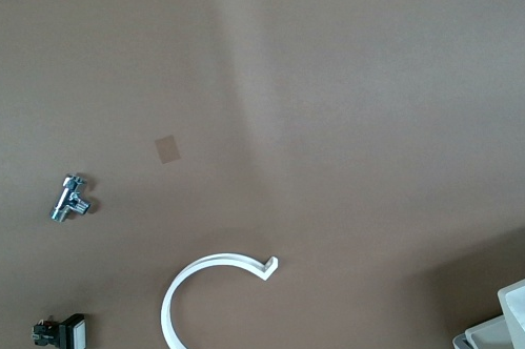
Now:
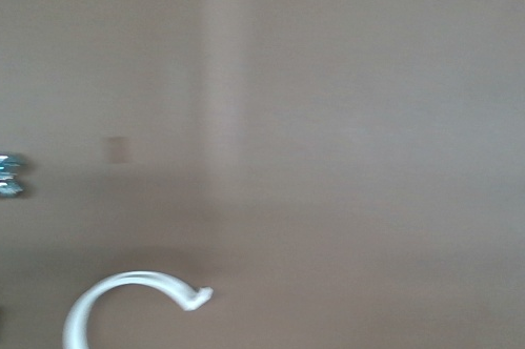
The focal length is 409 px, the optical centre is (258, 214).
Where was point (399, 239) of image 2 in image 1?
[441, 173]
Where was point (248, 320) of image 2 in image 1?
[318, 278]
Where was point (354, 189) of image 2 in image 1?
[389, 136]
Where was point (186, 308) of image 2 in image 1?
[260, 278]
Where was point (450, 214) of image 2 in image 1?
[485, 140]
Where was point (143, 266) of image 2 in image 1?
[213, 250]
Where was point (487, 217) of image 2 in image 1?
[520, 134]
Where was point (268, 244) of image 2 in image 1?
[322, 204]
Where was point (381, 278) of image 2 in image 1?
[431, 213]
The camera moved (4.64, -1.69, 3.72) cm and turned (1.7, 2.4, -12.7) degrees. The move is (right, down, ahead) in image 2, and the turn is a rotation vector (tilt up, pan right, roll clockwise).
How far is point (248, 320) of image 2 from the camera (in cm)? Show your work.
Match in image 1: (318, 278)
Lens distortion: small
With the camera's turn undone = (318, 278) rotated by (-1.7, -2.4, 12.7) degrees = (284, 300)
Shift in x = 284 - 248 = 36 px
Pixels from centre = 284 - 258 = 26 px
Depth = (focal length × move right - pixels from centre × move ahead) / shift = (409 × 4.64 - 26 × 3.72) / 36 = (1897.76 - 96.72) / 36 = 1801.04 / 36 = 50.0 cm
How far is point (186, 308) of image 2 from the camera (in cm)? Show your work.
Match in image 1: (260, 278)
Lens distortion: small
With the camera's turn undone = (260, 278) rotated by (-1.7, -2.4, 12.7) degrees = (227, 287)
Shift in x = 227 - 186 = 41 px
Pixels from centre = 227 - 258 = -31 px
Depth = (focal length × move right - pixels from centre × move ahead) / shift = (409 × 4.64 - (-31) × 3.72) / 41 = (1897.76 - (-115.32)) / 41 = 2013.08 / 41 = 49.1 cm
